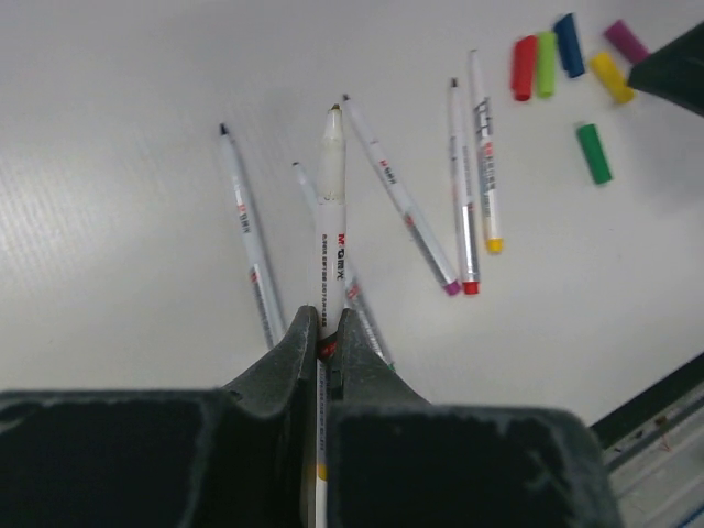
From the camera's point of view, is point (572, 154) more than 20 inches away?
no
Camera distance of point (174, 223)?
21.9 centimetres
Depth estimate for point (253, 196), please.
23.1 centimetres
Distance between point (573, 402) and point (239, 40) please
30.4 centimetres
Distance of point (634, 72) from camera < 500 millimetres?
yes
